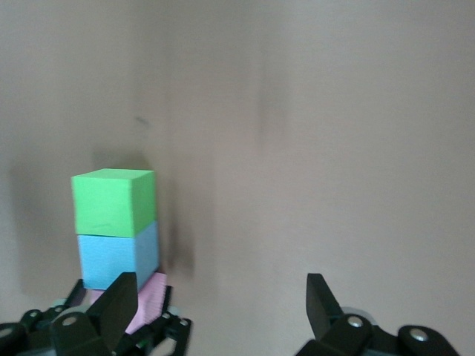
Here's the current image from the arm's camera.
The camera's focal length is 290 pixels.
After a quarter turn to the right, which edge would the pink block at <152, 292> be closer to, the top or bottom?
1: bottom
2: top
2
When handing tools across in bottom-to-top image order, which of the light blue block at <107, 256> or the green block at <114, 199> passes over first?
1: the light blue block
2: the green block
1
